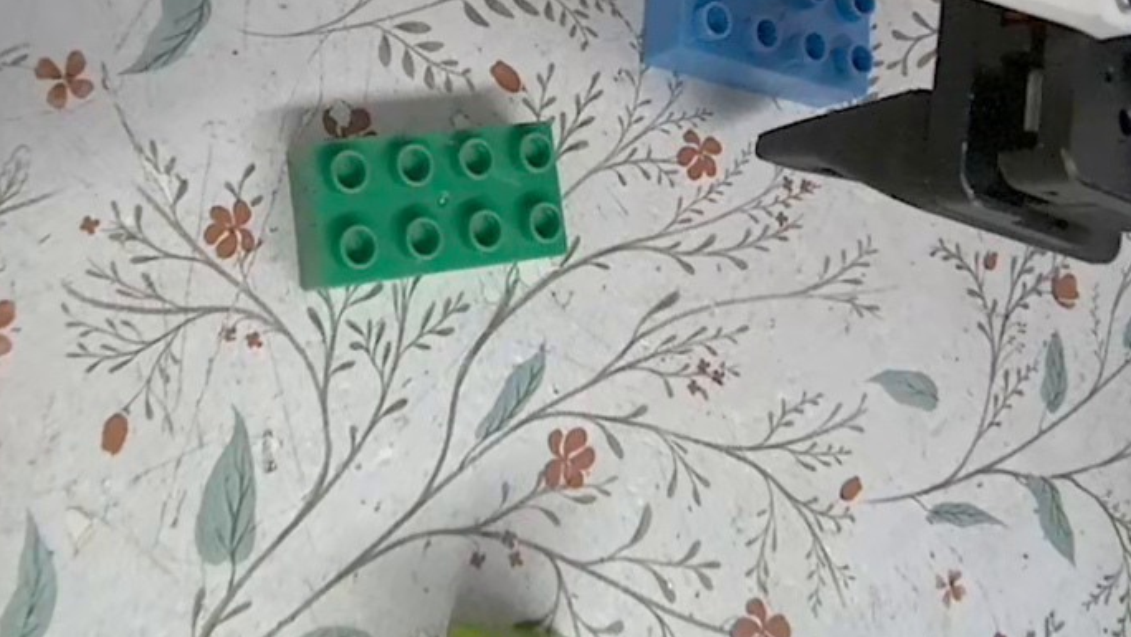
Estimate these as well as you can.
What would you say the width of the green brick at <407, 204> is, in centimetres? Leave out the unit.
3.0
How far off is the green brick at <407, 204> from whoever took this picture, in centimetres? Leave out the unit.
25.8
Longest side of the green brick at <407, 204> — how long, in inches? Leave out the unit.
2.5
